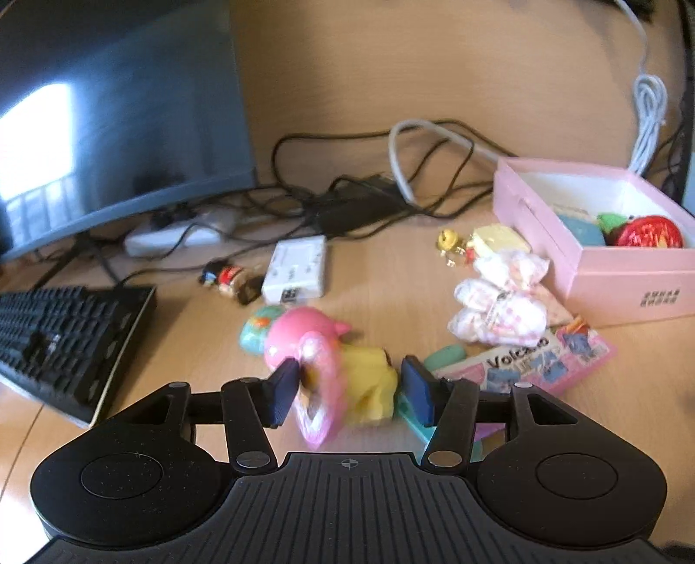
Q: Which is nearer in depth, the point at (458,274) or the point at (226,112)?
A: the point at (226,112)
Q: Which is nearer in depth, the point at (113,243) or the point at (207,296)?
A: the point at (207,296)
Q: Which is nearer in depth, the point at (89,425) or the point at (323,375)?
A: the point at (323,375)
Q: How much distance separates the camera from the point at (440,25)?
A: approx. 26.7 centimeters
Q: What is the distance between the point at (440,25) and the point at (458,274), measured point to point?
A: approx. 28.7 centimeters
